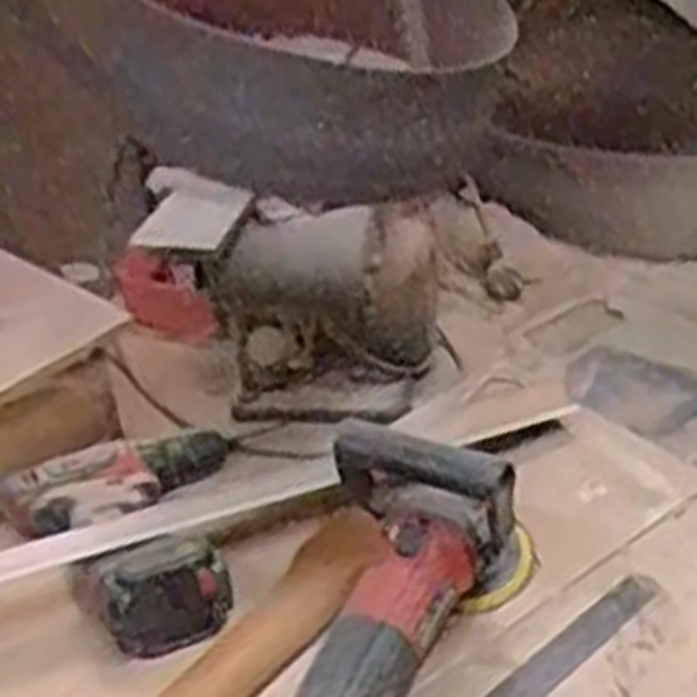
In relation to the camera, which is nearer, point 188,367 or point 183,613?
point 183,613

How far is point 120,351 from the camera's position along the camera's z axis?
4.377 feet

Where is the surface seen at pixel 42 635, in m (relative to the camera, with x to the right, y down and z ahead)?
(-0.230, 0.216, 1.009)

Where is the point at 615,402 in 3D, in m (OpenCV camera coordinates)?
(0.234, 0.047, 1.159)

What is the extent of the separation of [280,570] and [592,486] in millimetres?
255

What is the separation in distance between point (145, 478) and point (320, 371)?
17.6 cm

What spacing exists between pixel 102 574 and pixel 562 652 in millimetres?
326

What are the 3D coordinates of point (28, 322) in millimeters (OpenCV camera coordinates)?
(-250, -19, 1079)

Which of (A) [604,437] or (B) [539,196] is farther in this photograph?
(B) [539,196]

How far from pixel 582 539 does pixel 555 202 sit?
0.424 m

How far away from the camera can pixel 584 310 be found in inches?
49.81

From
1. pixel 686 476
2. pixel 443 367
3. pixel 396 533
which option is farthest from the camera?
pixel 443 367

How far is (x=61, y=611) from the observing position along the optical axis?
3.315 ft

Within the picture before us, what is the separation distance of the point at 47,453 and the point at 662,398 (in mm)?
525

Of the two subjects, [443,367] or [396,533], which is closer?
[396,533]

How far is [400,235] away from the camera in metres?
1.129

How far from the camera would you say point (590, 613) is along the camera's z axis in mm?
943

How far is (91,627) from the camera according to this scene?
99.1cm

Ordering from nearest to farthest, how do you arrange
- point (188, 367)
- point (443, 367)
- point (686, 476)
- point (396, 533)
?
point (396, 533) < point (686, 476) < point (443, 367) < point (188, 367)

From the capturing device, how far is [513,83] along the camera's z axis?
1.295 m

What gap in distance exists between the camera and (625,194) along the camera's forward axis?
1.320m

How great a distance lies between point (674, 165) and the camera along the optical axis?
4.317 ft

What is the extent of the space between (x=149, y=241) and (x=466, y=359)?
46.3 cm
